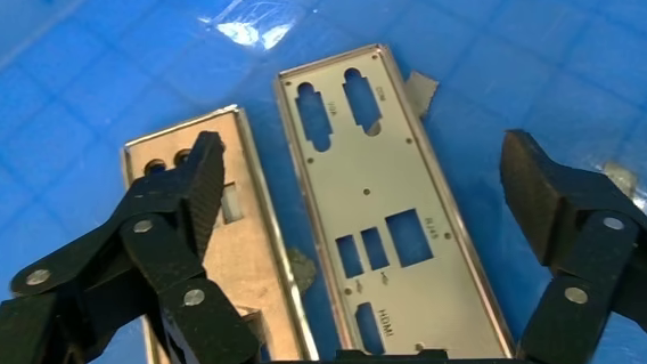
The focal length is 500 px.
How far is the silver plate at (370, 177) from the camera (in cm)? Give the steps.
Real size ~ 4.7 cm
Edges: (317, 238), (451, 197)
Size in pixels = sqrt((451 - 317)**2 + (238 - 197)**2) = 140 px
Depth = focal length * real size / size in pixels = 500 * 4.7 / 140 = 16.8 cm
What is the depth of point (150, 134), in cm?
18.5
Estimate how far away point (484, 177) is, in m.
0.170
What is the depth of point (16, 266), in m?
0.171
